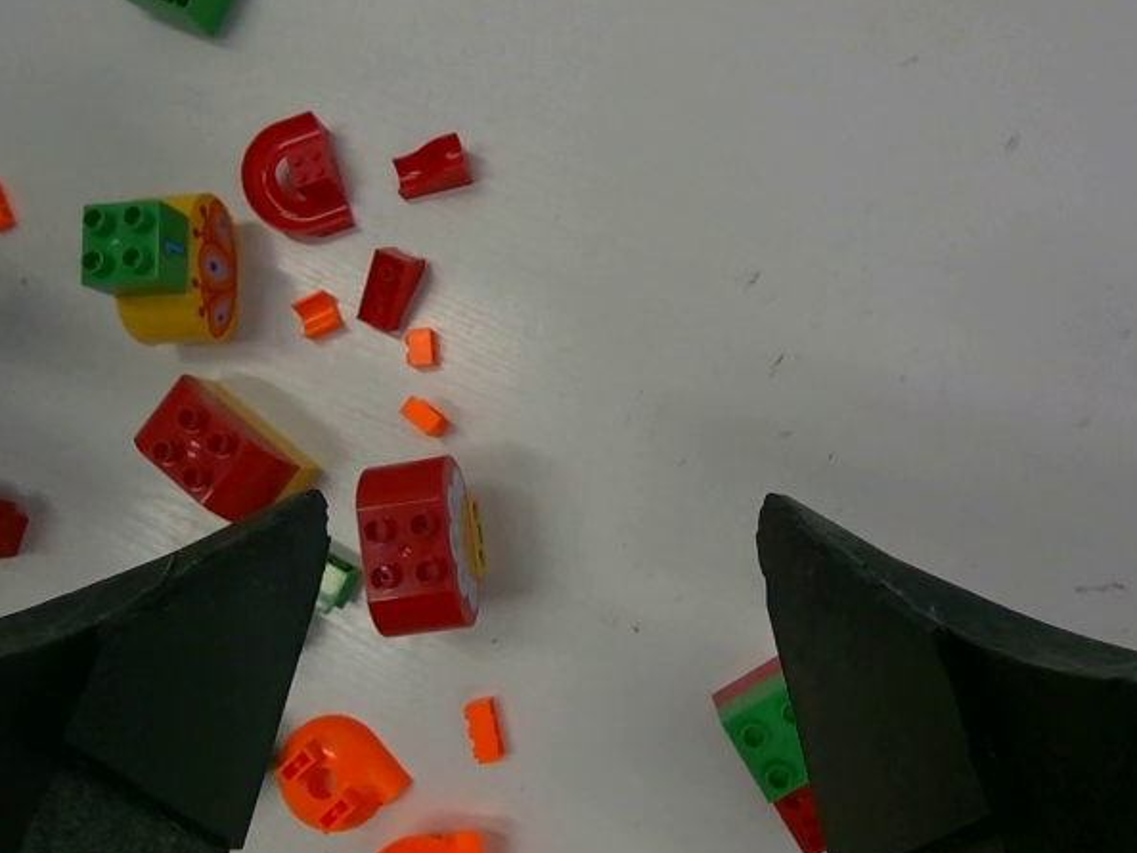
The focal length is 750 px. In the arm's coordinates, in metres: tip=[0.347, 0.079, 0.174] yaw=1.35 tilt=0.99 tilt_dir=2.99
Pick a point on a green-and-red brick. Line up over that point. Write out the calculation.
Green-and-red brick: pixel (762, 727)
Spot straight below the gripper: (599, 505)
Gap right in the image ≈ 0.059 m
Gap up in the image ≈ -0.077 m
Image right, in the arm's axes = (cos(yaw), sin(yaw)) = (cos(1.35), sin(1.35)) = (0.219, 0.976)
Image up, in the arm's axes = (-sin(yaw), cos(yaw)) = (-0.976, 0.219)
Move = gap right × image right + gap up × image up = 0.059 × (0.219, 0.976) + (-0.077) × (-0.976, 0.219) = (0.088, 0.041) m
Target = tip + move = (0.347, 0.079) + (0.088, 0.041) = (0.435, 0.120) m
Length of the move = √(0.088² + 0.041²) = 0.097 m
Lined up to begin with (within 0.02 m)? 0.097 ≥ 0.02, so no
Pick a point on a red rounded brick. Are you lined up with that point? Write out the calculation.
Red rounded brick: pixel (418, 546)
Spot straight below the gripper: (599, 505)
Gap right in the image ≈ -0.059 m
Gap up in the image ≈ -0.013 m
Image right, in the arm's axes = (cos(yaw), sin(yaw)) = (cos(1.35), sin(1.35)) = (0.219, 0.976)
Image up, in the arm's axes = (-sin(yaw), cos(yaw)) = (-0.976, 0.219)
Move = gap right × image right + gap up × image up = -0.059 × (0.219, 0.976) + (-0.013) × (-0.976, 0.219) = (0.000, -0.060) m
Target = tip + move = (0.347, 0.079) + (0.000, -0.060) = (0.347, 0.019) m
Length of the move = √(0.000² + (-0.060)²) = 0.060 m
Lined up (within 0.02 m)? 0.060 ≥ 0.02, so no
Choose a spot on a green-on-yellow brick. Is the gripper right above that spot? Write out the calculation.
Green-on-yellow brick: pixel (159, 259)
Spot straight below the gripper: (599, 505)
Gap right in the image ≈ -0.160 m
Gap up in the image ≈ 0.092 m
Image right, in the arm's axes = (cos(yaw), sin(yaw)) = (cos(1.35), sin(1.35)) = (0.219, 0.976)
Image up, in the arm's axes = (-sin(yaw), cos(yaw)) = (-0.976, 0.219)
Move = gap right × image right + gap up × image up = -0.160 × (0.219, 0.976) + 0.092 × (-0.976, 0.219) = (-0.125, -0.136) m
Target = tip + move = (0.347, 0.079) + (-0.125, -0.136) = (0.222, -0.057) m
Length of the move = √((-0.125)² + (-0.136)²) = 0.185 m
Lined up (within 0.02 m)? 0.185 ≥ 0.02, so no
